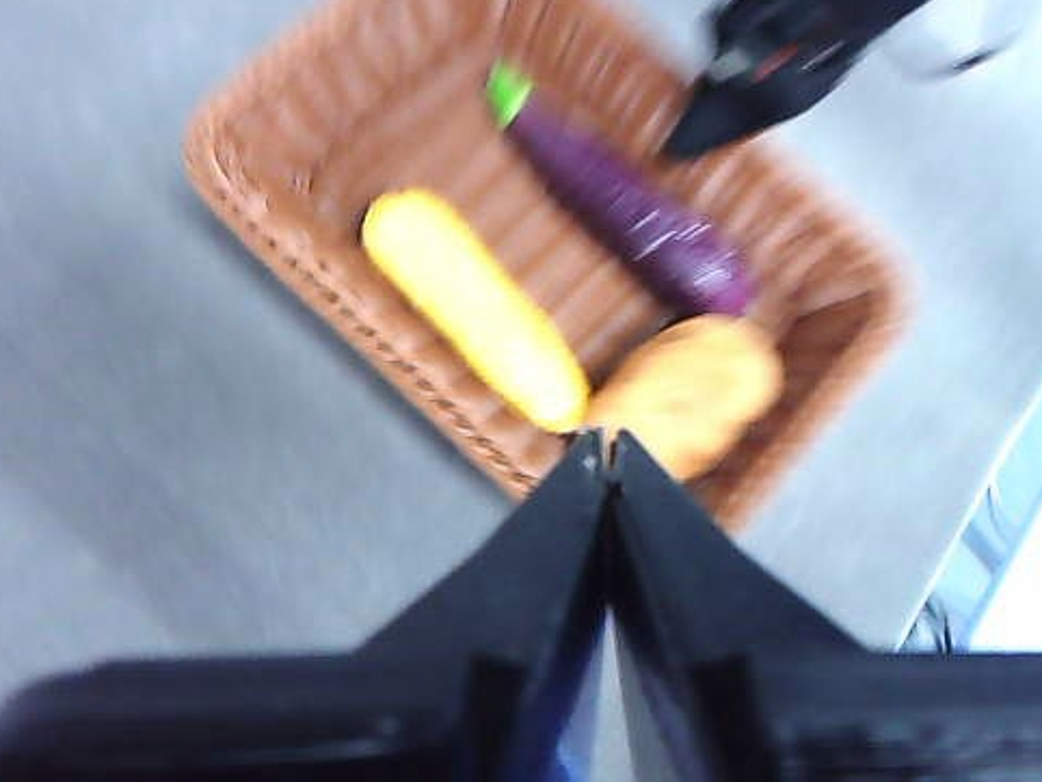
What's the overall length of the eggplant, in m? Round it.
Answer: 0.22m
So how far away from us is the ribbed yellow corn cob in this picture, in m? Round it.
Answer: 0.53m
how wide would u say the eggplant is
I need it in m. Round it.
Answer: 0.04m
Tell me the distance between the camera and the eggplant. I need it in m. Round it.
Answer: 0.57m
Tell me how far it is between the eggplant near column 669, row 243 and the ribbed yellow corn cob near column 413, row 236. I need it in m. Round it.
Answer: 0.15m
